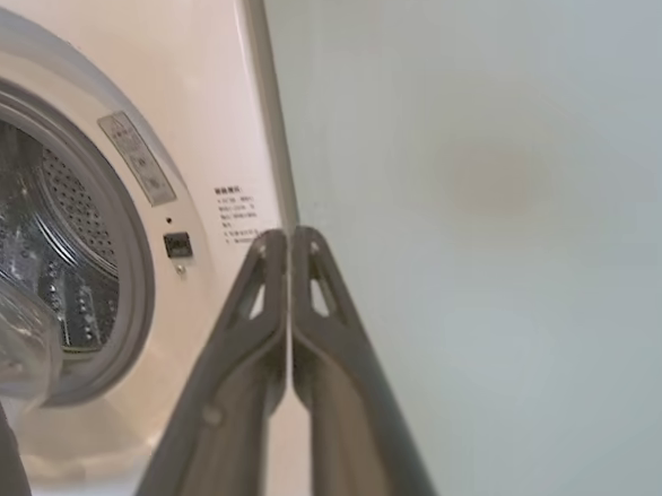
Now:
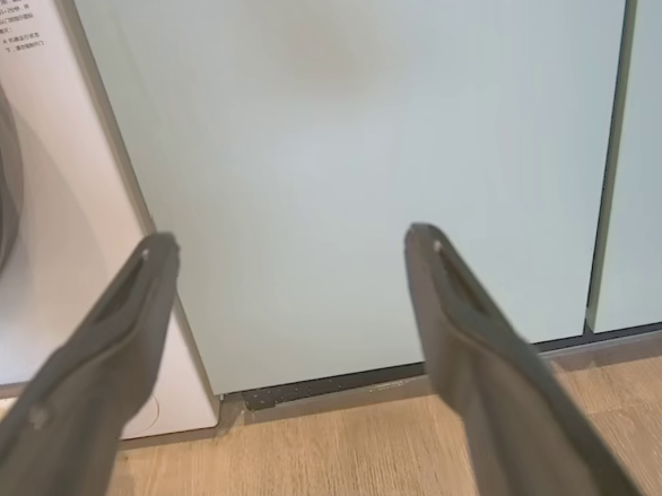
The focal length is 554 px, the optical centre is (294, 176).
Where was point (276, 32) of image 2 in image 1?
[505, 261]
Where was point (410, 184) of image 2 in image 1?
[644, 446]
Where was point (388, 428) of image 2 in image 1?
out of view
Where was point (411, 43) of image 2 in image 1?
out of view
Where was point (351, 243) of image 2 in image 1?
out of view
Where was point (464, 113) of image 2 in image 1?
out of view
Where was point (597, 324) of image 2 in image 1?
out of view
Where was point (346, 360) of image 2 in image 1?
out of view
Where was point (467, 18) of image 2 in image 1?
out of view
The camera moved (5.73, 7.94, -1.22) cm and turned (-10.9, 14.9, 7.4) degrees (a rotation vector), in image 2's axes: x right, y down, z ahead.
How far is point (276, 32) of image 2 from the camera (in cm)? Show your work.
Match in image 1: (505, 261)
Lens distortion: small
Corrected for the turn = (505, 261) rotated by (10.9, -14.9, -7.4) degrees = (353, 136)
Shift in y = 136 - 32 = 104 px
Pixels from centre = 136 - 176 = -40 px
Depth = (focal length · move down - pixels from centre · move ahead) / shift = (554 · 7.94 - (-40) · (-1.22)) / 104 = (4398.76 - 48.8) / 104 = 4349.96 / 104 = 41.8 cm
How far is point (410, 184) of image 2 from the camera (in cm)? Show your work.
Match in image 1: (644, 446)
Lens distortion: too large to triangulate
Depth by eye ≈ 49.5 cm
